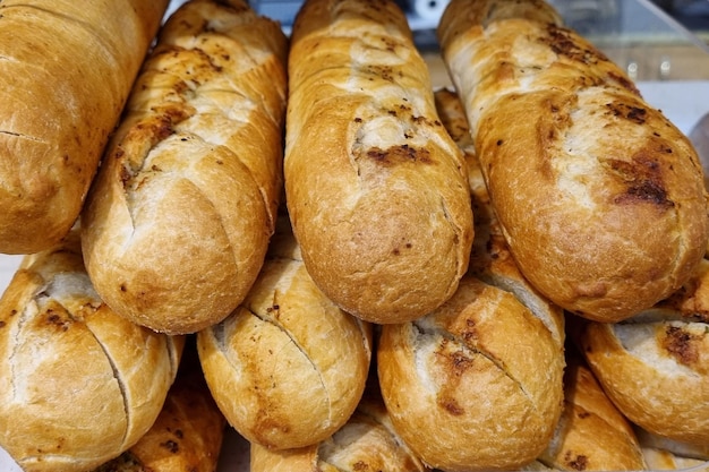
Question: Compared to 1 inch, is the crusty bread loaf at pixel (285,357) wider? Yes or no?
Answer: Yes

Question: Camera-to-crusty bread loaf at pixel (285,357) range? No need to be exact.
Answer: 17 inches

